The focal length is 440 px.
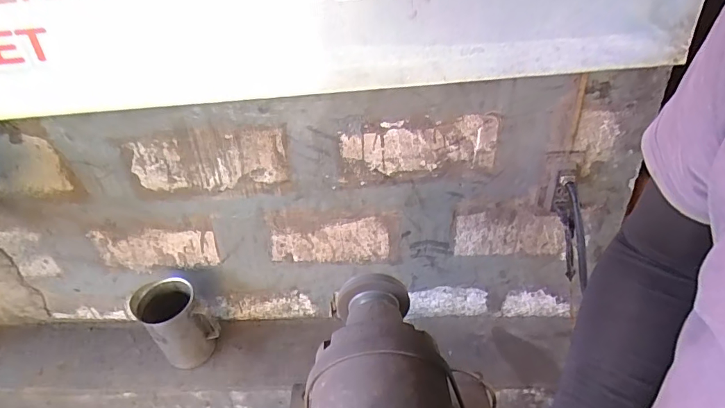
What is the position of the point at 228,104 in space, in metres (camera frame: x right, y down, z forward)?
(-0.245, -0.183, 0.799)

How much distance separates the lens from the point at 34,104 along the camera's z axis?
0.758 m

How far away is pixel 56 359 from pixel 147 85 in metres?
0.809

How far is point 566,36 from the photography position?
0.688 m

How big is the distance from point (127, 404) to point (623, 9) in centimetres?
130.6

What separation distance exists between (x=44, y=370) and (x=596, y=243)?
1333mm

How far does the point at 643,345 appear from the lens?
1.292 feet

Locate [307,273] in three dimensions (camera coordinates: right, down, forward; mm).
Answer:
(-132, 167, 1043)

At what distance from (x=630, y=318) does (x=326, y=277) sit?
0.728 metres

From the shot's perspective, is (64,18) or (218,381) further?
(218,381)

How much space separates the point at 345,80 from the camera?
2.376 feet

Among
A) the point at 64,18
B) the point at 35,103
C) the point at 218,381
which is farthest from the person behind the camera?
the point at 218,381

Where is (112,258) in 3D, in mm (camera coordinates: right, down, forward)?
(-602, 131, 1047)

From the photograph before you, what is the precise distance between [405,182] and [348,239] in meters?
0.195

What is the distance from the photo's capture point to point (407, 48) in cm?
69.3

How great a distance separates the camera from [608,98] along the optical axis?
78.2cm

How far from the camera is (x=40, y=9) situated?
662 mm

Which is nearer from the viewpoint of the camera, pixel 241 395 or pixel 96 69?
pixel 96 69

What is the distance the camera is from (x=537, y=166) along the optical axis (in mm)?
863

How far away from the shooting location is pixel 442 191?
2.955ft

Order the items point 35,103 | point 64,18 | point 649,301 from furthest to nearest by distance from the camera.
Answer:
point 35,103 → point 64,18 → point 649,301

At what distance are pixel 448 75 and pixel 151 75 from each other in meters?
0.475
